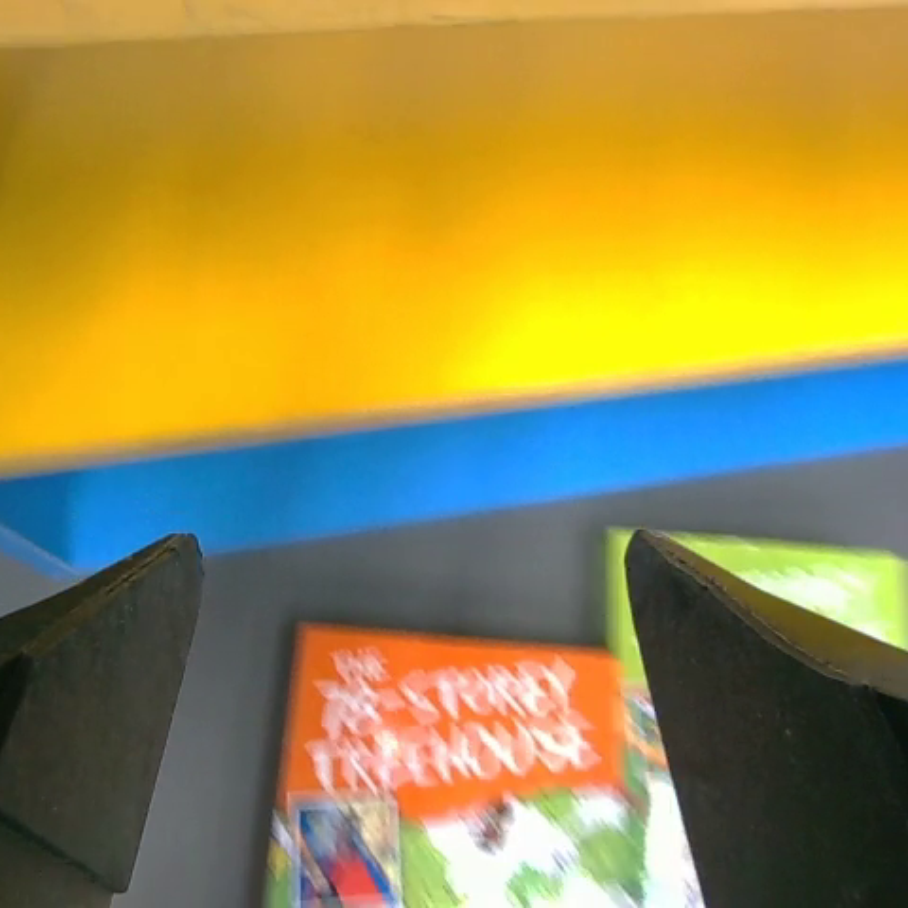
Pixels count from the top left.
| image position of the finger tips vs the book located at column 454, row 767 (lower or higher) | higher |
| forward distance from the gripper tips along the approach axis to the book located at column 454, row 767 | 10mm |
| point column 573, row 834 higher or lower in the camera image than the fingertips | lower |
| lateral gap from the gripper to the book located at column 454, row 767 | 18mm to the right |
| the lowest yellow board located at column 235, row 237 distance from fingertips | 118mm |
